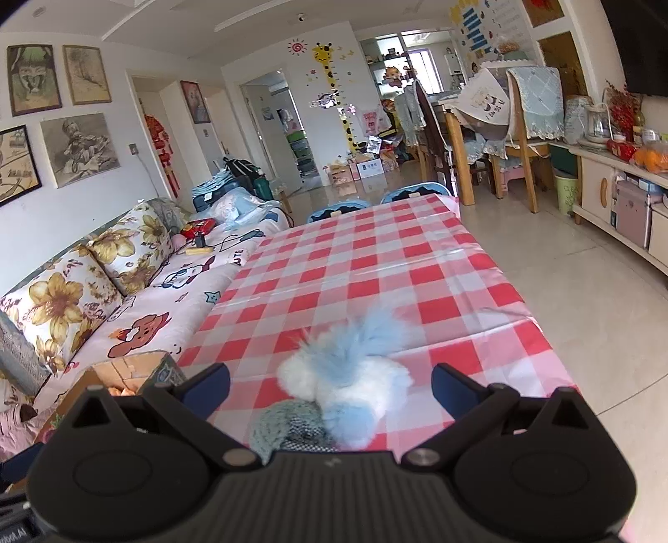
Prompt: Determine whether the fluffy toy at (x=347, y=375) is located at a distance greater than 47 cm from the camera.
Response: no

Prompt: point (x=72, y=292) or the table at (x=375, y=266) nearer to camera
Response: the table at (x=375, y=266)

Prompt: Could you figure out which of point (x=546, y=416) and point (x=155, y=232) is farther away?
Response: point (x=155, y=232)

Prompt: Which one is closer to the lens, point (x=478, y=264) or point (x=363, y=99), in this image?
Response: point (x=478, y=264)

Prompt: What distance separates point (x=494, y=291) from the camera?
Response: 40.0 cm

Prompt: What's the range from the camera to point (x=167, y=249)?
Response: 150.6 cm

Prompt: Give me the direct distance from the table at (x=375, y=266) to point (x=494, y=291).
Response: 23.7 cm

